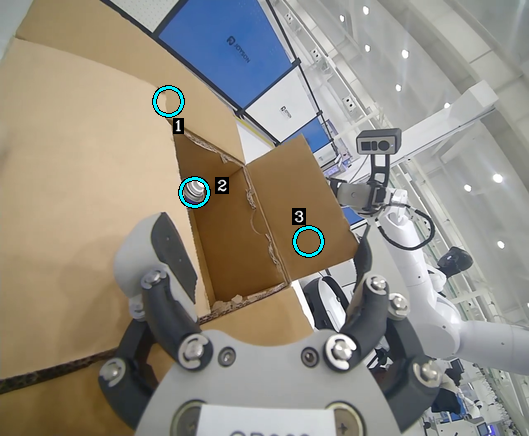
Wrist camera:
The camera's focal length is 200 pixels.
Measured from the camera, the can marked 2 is 31 centimeters away.
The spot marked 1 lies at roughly 25 centimeters from the camera.
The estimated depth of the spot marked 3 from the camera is 33 centimeters.
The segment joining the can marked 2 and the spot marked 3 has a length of 20 centimeters.
